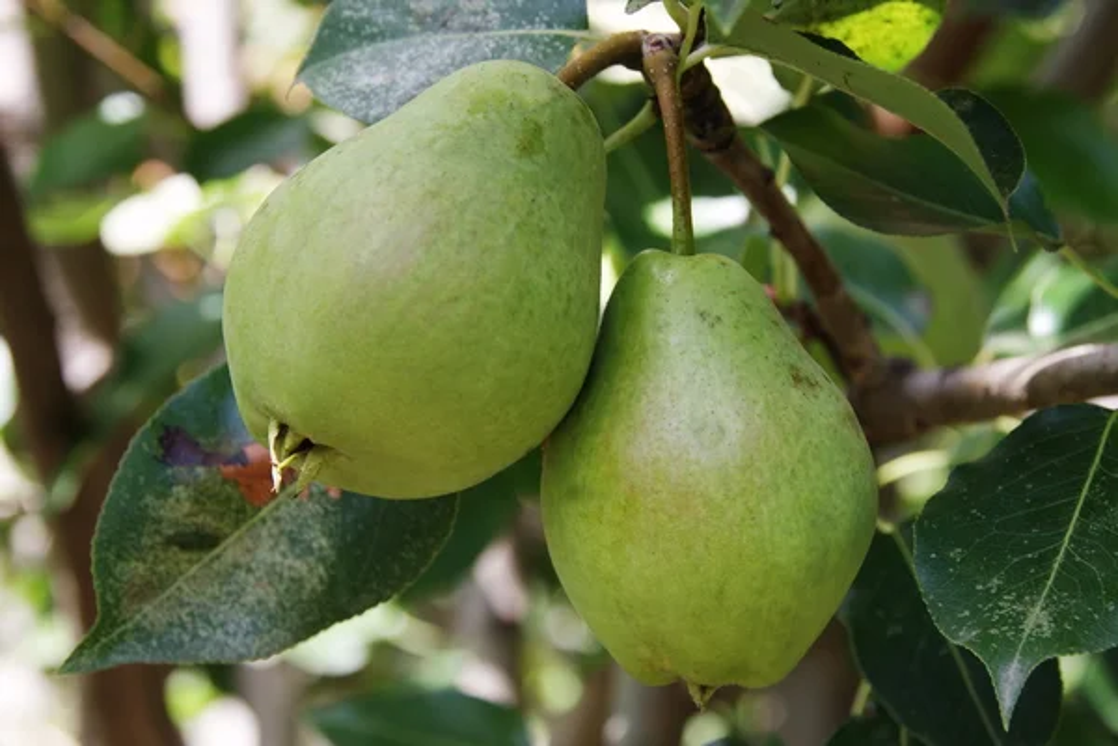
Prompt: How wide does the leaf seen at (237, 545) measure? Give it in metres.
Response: 0.066

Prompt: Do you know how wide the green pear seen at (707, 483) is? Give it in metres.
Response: 0.062

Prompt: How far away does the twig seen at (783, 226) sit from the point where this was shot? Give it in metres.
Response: 0.454

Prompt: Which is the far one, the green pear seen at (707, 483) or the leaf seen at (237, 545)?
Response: leaf

